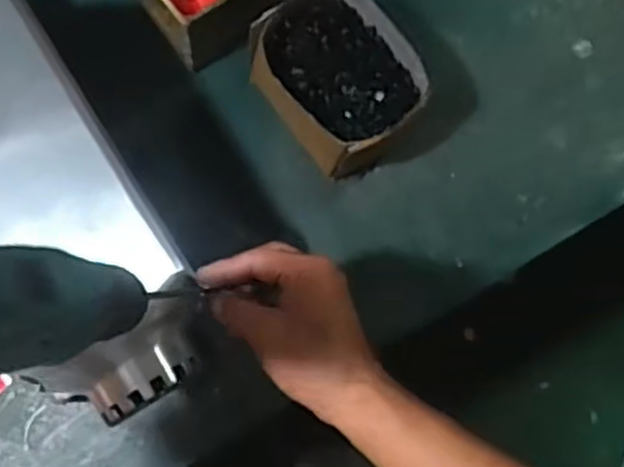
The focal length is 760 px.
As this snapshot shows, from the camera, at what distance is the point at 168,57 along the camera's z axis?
2.361 ft

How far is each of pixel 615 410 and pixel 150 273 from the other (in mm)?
1169

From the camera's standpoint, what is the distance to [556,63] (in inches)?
30.48

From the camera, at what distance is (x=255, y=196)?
0.72m

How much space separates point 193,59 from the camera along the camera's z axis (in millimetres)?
709

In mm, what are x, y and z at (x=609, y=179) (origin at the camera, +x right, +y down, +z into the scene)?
(286, -52, 753)

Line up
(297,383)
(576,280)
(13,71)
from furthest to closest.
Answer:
(576,280)
(13,71)
(297,383)

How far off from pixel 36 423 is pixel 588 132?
0.59 meters

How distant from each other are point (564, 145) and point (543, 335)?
75.6 centimetres

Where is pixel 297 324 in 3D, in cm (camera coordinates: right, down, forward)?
(-1.0, 5.7, 47.2)

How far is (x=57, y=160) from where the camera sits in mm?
509

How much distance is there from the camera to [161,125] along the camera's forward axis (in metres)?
0.72

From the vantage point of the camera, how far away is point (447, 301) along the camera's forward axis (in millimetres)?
711

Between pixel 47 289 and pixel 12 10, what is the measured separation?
12.56 inches

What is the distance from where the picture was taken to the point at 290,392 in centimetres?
46.8

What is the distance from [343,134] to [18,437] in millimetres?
395

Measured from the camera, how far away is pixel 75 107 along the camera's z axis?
518 millimetres

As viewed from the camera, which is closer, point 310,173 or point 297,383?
point 297,383

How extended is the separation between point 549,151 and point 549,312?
0.74 meters

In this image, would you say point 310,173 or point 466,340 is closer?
point 310,173

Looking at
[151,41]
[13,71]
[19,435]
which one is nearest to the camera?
[13,71]

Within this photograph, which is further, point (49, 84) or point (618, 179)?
point (618, 179)

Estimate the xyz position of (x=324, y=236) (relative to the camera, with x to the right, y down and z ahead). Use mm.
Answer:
(12, 2, 714)
